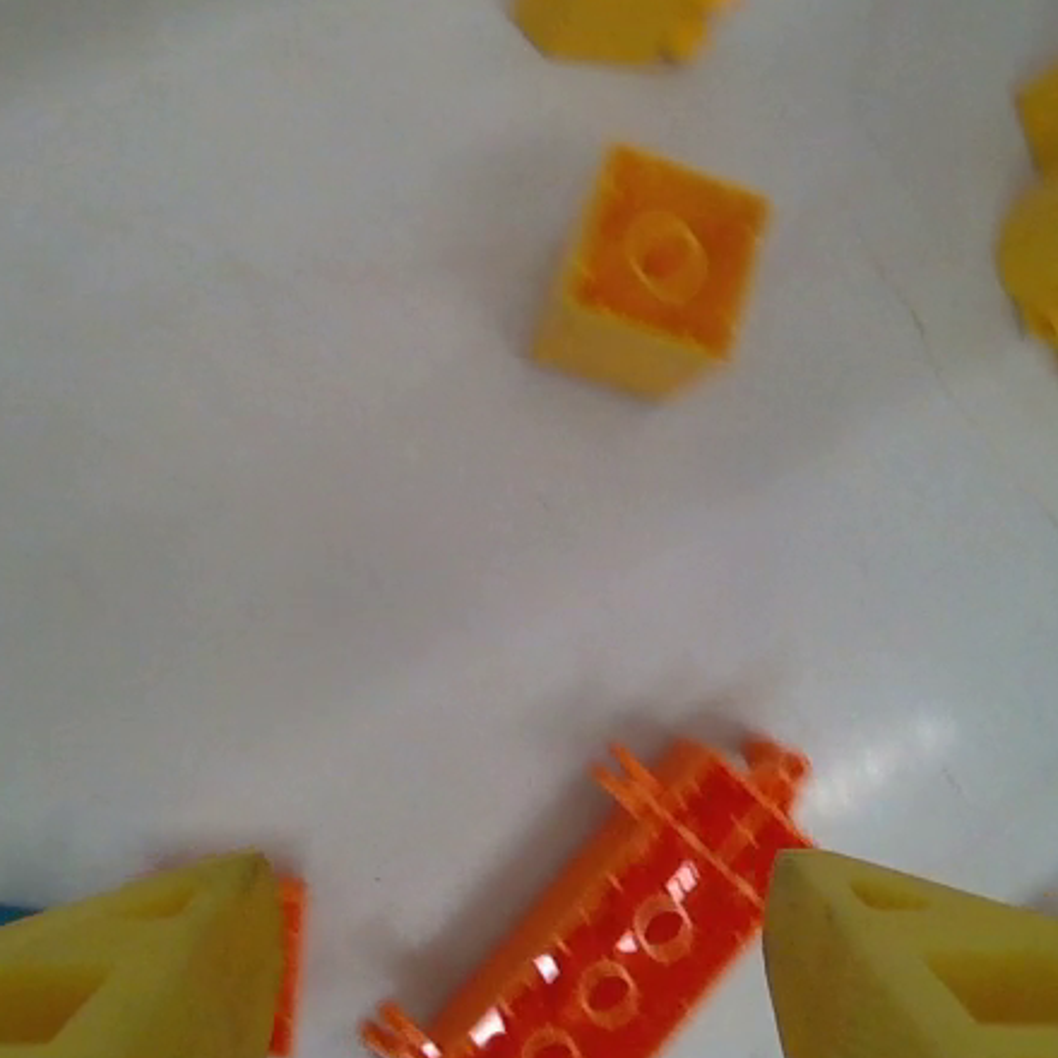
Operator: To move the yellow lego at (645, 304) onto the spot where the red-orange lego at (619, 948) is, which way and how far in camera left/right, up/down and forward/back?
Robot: 0.3 centimetres left, 11.8 centimetres down, 1.2 centimetres forward.
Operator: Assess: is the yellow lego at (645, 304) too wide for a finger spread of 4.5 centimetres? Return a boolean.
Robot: False
